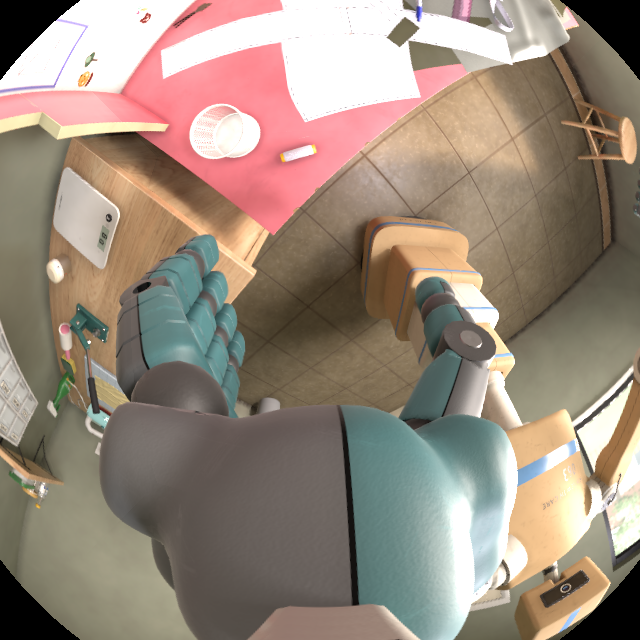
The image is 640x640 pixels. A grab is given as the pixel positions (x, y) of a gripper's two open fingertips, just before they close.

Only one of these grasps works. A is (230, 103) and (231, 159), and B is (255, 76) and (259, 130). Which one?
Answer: A

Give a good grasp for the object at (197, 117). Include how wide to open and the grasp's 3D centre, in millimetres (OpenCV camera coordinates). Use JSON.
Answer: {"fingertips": [[215, 160], [233, 104]], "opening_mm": 90, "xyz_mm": [-138, -269, 252]}

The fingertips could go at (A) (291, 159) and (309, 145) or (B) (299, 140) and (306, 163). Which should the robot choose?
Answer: B

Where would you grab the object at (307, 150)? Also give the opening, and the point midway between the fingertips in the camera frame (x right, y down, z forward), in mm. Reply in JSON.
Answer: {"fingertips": [[294, 142], [302, 164]], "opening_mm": 42, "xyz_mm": [-36, -275, 331]}

